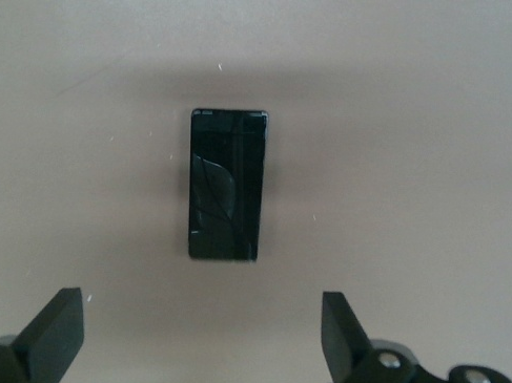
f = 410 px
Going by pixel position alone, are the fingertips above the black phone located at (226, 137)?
Nope.
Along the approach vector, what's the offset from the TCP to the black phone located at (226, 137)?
The black phone located at (226, 137): 8.9 in.
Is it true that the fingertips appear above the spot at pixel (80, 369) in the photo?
Yep.
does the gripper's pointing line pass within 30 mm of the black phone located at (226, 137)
Nope.
